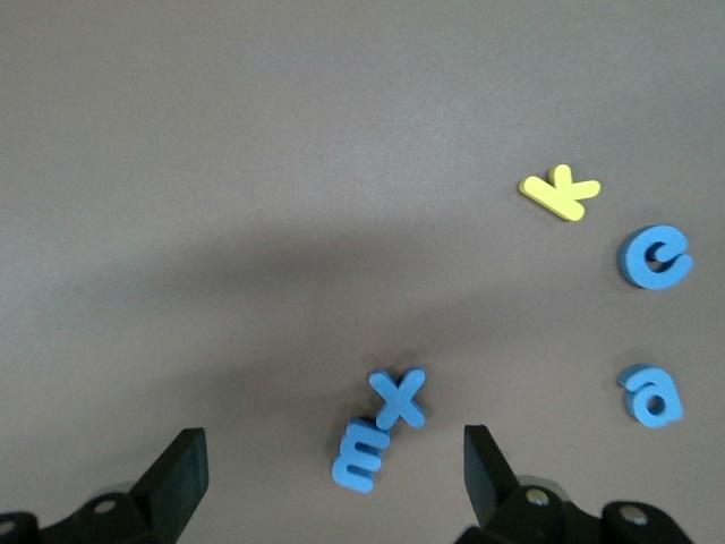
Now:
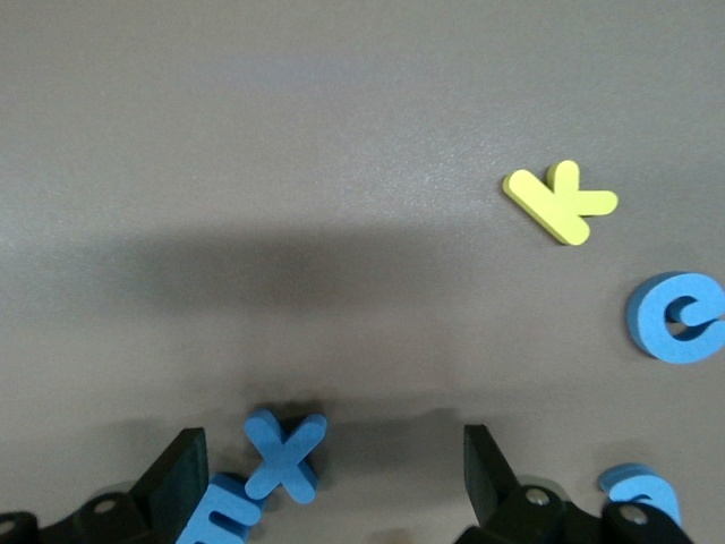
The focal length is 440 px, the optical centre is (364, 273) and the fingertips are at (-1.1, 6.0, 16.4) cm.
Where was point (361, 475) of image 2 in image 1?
[453, 401]
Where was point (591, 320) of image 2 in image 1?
[595, 269]
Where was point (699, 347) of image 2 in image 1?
[672, 275]
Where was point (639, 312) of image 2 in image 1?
[626, 258]
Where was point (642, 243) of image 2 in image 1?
[623, 210]
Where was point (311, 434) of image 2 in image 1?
[416, 378]
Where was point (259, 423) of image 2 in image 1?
[379, 378]
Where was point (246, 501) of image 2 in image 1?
[378, 432]
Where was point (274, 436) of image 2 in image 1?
[391, 385]
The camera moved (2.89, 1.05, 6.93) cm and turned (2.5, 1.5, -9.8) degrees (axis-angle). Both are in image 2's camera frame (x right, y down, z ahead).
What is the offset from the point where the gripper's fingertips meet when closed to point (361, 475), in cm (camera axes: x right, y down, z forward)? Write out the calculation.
Match in image 1: (453, 401)
Lens distortion: small
With the camera's turn undone = (453, 401) rotated by (-2.5, -1.5, 9.8) degrees = (417, 434)
Disparity in x = 417 - 361 = 56 px
Pixels from centre = 417 - 364 = 53 px
Depth = (focal length · move right - pixels from centre · move ahead) / disparity = (440 · 2.89 - 53 · 6.93) / 56 = (1271.6 - 367.29) / 56 = 904.31 / 56 = 16.1 cm
Right of the camera = (x - centre x) · depth / focal length = (361 - 364) · 16.1 / 440 = -0.1 cm
Down from the camera = (y - centre y) · depth / focal length = (475 - 273) · 16.1 / 440 = 7.4 cm
Offset = (right, down, depth) - fingertips = (-0.1, 7.4, 16.1) - (-1.1, 6.0, 16.4) = (1.0, 1.4, -0.3) cm
Between the fingers? maybe
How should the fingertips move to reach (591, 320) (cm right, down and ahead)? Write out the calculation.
Match in image 1: (595, 269)
Lens distortion: small
With the camera's turn undone = (595, 269) rotated by (-2.5, -1.5, 9.8) degrees = (577, 326)
Disparity in x = 577 - 591 = -14 px
Pixels from centre = 577 - 364 = 213 px
Depth = (focal length · move right - pixels from centre · move ahead) / disparity = (440 · 2.89 - 213 · 6.93) / (-14) = (1271.6 - 1476.09) / (-14) = -204.49 / (-14) = 14.6 cm
Right of the camera = (x - centre x) · depth / focal length = (591 - 364) · 14.6 / 440 = 7.5 cm
Down from the camera = (y - centre y) · depth / focal length = (320 - 273) · 14.6 / 440 = 1.6 cm
Offset = (right, down, depth) - fingertips = (7.5, 1.6, 14.6) - (-1.1, 6.0, 16.4) = (8.6, -4.4, -1.8) cm
Between the fingers? no
